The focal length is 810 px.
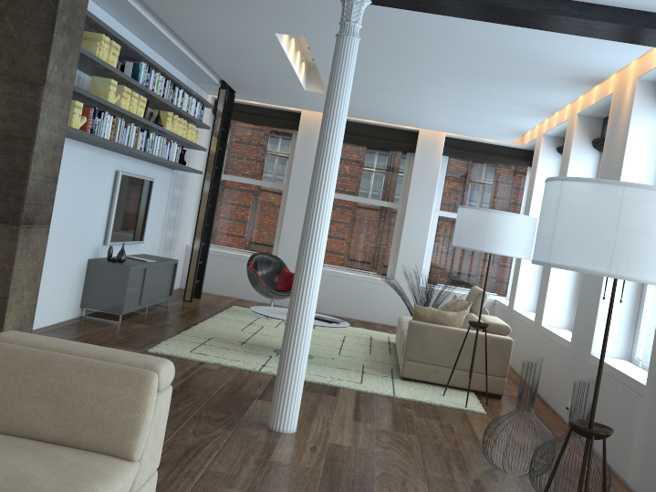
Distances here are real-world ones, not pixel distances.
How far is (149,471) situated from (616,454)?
146 inches

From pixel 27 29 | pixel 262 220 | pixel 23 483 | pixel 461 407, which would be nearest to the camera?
pixel 23 483

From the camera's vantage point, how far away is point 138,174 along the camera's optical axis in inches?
372

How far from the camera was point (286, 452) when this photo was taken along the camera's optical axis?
190 inches

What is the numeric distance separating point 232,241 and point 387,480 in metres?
8.45

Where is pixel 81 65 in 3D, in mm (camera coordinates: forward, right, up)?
(6860, -2106, 1545)

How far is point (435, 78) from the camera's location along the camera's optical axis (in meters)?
8.12

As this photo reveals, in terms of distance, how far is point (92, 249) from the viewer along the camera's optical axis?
8363 mm

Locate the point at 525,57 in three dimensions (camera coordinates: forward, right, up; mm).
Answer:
(6642, 1626, 1552)

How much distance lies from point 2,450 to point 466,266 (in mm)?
10190

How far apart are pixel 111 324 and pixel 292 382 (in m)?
3.55

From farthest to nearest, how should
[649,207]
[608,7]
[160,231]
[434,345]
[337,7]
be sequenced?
[160,231], [434,345], [337,7], [608,7], [649,207]

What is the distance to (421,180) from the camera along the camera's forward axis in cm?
1222

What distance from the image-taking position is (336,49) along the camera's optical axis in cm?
524

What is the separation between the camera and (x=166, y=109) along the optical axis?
9.32 m

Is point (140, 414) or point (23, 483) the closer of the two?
point (23, 483)

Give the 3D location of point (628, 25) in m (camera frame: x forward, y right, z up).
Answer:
(4.97, 1.85, 1.36)

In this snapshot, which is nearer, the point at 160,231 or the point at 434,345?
the point at 434,345

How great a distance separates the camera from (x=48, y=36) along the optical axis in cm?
563

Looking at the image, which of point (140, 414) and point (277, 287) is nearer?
point (140, 414)

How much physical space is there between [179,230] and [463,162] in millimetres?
4461

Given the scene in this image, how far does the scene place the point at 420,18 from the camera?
5.98m

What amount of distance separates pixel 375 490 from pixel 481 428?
2.18 metres
